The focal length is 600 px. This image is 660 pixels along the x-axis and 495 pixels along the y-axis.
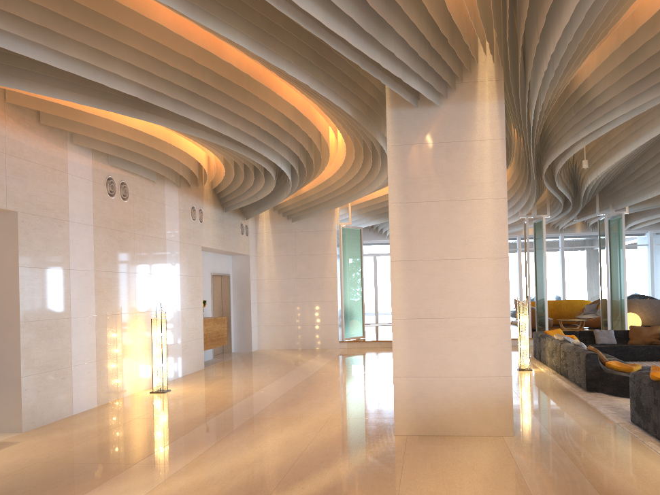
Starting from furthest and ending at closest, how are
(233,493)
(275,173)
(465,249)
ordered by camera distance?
1. (275,173)
2. (465,249)
3. (233,493)

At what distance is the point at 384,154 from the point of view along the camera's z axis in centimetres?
1070

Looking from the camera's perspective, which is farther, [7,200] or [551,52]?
[7,200]

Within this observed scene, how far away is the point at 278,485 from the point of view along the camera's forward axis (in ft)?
15.7

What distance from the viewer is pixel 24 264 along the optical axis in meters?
7.32

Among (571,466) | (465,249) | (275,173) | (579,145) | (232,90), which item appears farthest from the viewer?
(275,173)

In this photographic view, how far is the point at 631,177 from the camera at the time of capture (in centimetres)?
1324

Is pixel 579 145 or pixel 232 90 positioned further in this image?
pixel 579 145

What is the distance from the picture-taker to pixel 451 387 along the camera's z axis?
6.29m

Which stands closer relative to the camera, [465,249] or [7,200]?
[465,249]

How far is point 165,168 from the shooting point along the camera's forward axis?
10864 mm

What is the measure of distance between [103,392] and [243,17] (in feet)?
20.3

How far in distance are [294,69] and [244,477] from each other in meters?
3.61

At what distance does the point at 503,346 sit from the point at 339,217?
10.9 metres

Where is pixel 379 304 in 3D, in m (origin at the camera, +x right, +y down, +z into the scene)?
(1.95, 2.24, 23.67)

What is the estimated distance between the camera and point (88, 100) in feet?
20.6

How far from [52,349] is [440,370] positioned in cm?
491

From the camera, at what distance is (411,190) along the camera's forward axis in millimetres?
6500

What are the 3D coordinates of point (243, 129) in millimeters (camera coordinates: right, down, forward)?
(-1066, -1460, 7644)

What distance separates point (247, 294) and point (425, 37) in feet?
38.8

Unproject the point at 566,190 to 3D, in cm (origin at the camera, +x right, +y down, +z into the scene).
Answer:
(505, -121, 1282)

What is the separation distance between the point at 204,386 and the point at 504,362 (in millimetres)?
5781

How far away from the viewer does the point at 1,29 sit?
4821 millimetres
